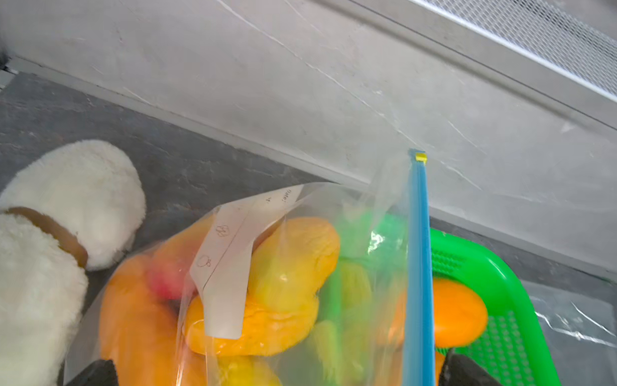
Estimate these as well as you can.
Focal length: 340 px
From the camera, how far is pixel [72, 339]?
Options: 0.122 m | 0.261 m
0.261 m
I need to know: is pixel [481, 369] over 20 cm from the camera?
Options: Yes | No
No
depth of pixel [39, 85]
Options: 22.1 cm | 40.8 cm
40.8 cm
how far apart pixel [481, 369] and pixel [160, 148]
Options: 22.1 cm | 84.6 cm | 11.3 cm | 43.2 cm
43.2 cm
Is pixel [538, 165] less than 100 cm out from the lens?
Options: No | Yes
Yes
